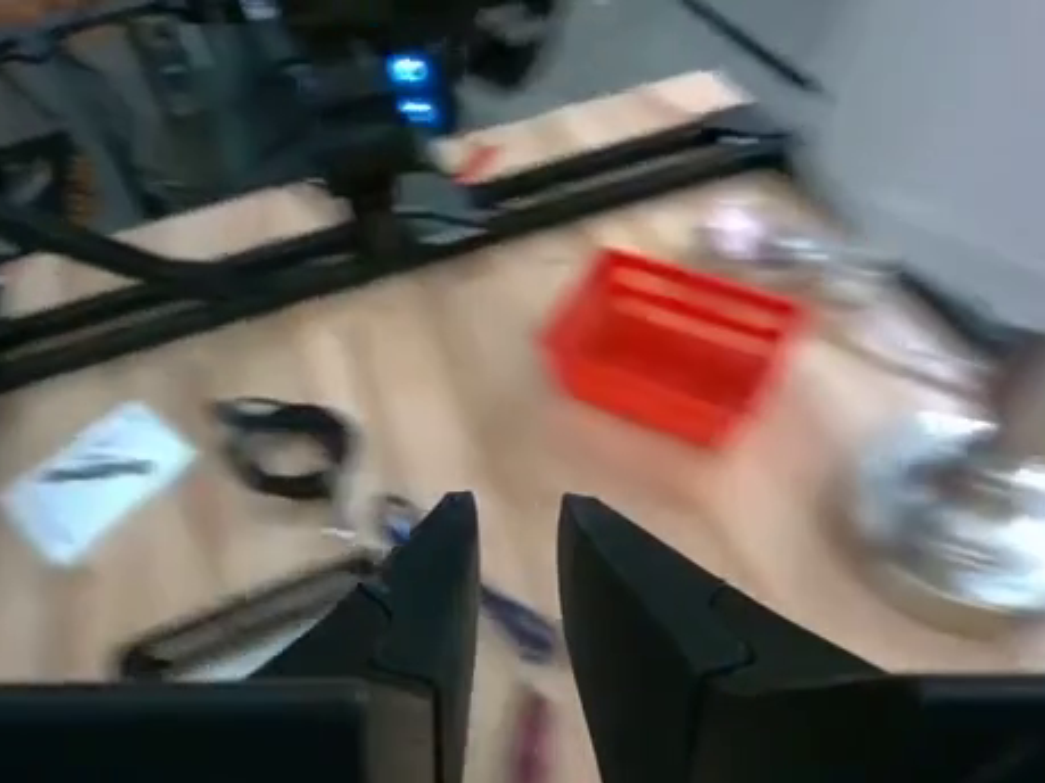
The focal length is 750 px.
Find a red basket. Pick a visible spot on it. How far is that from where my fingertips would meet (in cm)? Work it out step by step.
Where the fingertips would meet: pixel (533, 535), depth ≈ 10.9 cm
Red basket: pixel (670, 340), depth ≈ 55.6 cm
Forward = object depth - fingertip depth = 55.6 - 10.9 = 44.7 cm
Right of the fingertips ≈ 14.6 cm
Down from the fingertips ≈ -7.0 cm
Straight-line distance = √(forward² + right² + down²) = √(44.7² + 14.6² + (-7.0)²) = 47.5 cm
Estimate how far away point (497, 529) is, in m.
0.479
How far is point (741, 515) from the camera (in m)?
0.464
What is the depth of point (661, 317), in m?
0.556
